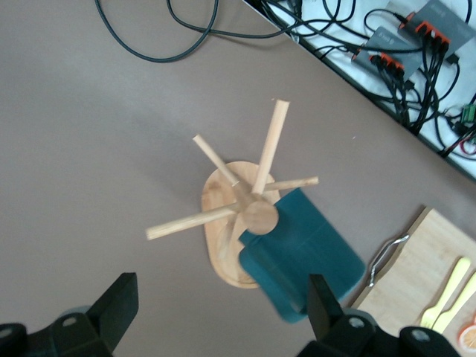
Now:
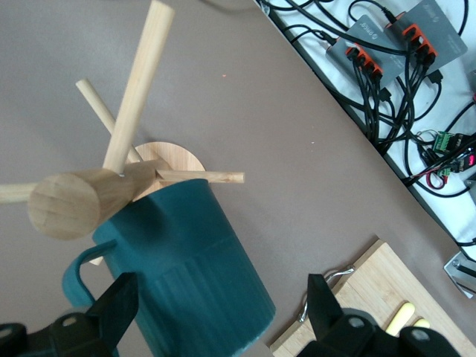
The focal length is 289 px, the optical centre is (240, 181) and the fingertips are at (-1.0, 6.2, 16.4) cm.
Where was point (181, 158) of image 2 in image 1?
[252, 171]
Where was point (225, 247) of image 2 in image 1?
[323, 230]
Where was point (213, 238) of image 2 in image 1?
[316, 225]
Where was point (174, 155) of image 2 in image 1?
[246, 169]
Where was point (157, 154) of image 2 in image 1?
[234, 171]
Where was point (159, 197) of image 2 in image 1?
[282, 204]
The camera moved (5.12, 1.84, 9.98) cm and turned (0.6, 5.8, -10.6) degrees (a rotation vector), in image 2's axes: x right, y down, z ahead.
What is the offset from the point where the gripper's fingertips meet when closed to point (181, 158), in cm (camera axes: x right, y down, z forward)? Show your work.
Match in image 1: (252, 171)
Lens distortion: small
With the camera's turn undone = (252, 171) rotated by (-0.6, -5.8, 10.6) degrees = (224, 174)
Parallax in x = 224 - 181 = 43 px
Pixels from centre = 224 - 240 = -16 px
Depth = (focal length * move right - pixels from centre * move ahead) / parallax = (289 * 5.12 - (-16) * 9.98) / 43 = (1479.68 - (-159.68)) / 43 = 1639.36 / 43 = 38.1 cm
Right of the camera = (x - centre x) * depth / focal length = (181 - 240) * 38.1 / 289 = -7.8 cm
Down from the camera = (y - centre y) * depth / focal length = (158 - 181) * 38.1 / 289 = -3.0 cm
From the fingertips = (right, down, depth) - fingertips = (-7.8, -3.0, 38.1) - (-1.0, 6.2, 16.4) = (-6.8, -9.2, 21.7) cm
Would closing now pinch that exact spot? no
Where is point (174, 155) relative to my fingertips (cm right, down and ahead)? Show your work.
Match in image 1: (246, 169)
Lens distortion: small
With the camera's turn undone = (246, 169) rotated by (-0.6, -5.8, 10.6) degrees = (219, 171)
Parallax in x = 219 - 174 = 45 px
Pixels from centre = 219 - 240 = -21 px
Depth = (focal length * move right - pixels from centre * move ahead) / parallax = (289 * 5.12 - (-21) * 9.98) / 45 = (1479.68 - (-209.58)) / 45 = 1689.26 / 45 = 37.5 cm
Right of the camera = (x - centre x) * depth / focal length = (174 - 240) * 37.5 / 289 = -8.6 cm
Down from the camera = (y - centre y) * depth / focal length = (155 - 181) * 37.5 / 289 = -3.4 cm
From the fingertips = (right, down, depth) - fingertips = (-8.6, -3.4, 37.5) - (-1.0, 6.2, 16.4) = (-7.6, -9.6, 21.1) cm
Would closing now pinch that exact spot? no
